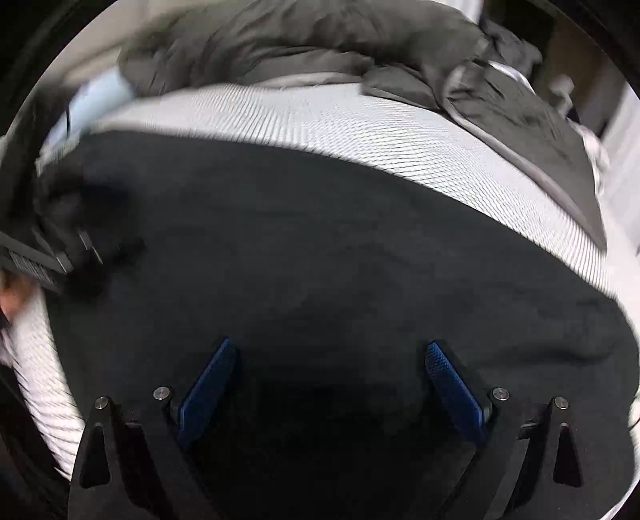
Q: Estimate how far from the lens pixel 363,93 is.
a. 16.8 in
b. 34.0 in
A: a
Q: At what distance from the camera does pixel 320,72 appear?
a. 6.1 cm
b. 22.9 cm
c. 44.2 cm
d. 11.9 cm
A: c
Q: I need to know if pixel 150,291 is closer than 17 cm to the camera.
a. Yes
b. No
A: a
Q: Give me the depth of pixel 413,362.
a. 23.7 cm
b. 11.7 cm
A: b
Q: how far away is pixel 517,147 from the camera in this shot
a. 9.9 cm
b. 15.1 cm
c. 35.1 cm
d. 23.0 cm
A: c
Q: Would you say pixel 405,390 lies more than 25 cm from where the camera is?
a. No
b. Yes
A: a
